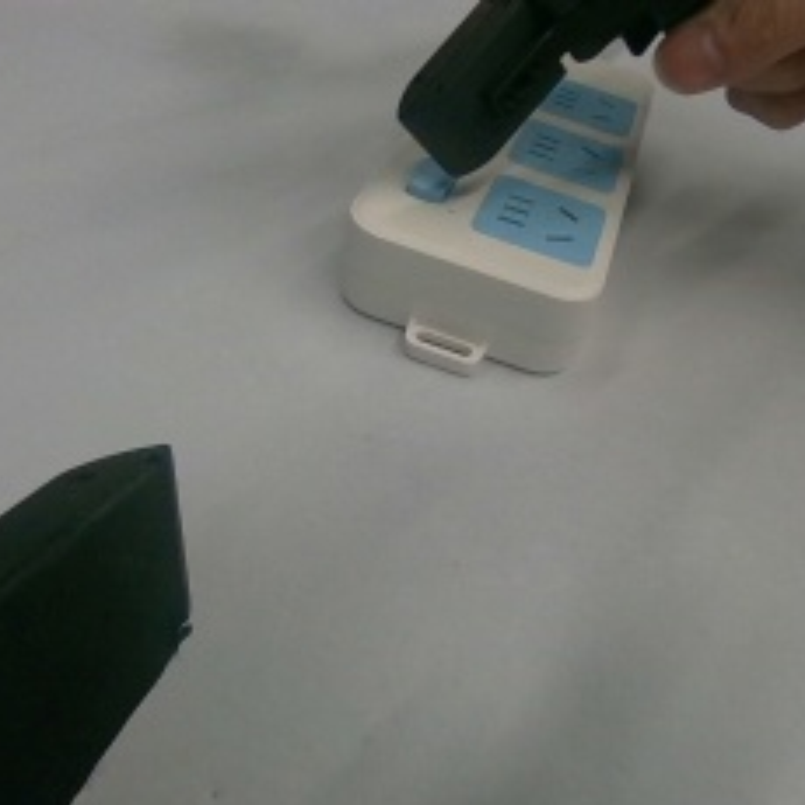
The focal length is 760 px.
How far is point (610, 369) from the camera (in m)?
0.224
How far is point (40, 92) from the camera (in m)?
0.261
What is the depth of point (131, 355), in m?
0.190
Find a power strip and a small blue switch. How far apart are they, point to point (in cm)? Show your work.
Power strip: pixel (481, 253), depth: about 19.9 cm
Small blue switch: pixel (428, 183), depth: about 21.4 cm
Gap in the image plane: about 2.7 cm
Depth gap = 21.4 - 19.9 = 1.5 cm
Total distance = sqrt(gap in the image plane^2 + depth gap^2) = sqrt(2.7^2 + 1.5^2) = 3.1 cm
